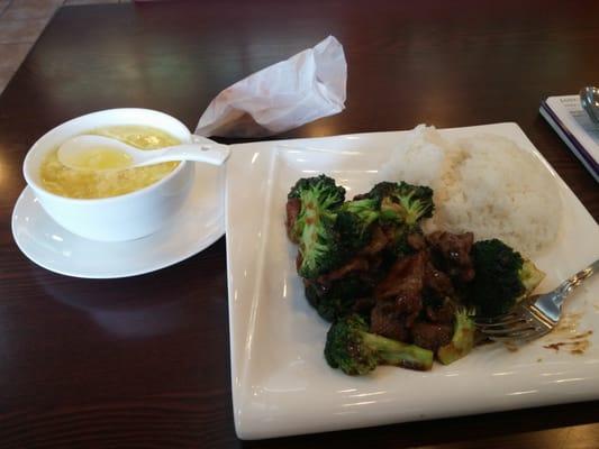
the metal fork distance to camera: 46.2 cm
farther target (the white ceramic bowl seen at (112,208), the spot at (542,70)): The spot at (542,70)
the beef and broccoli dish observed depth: 46.0 cm
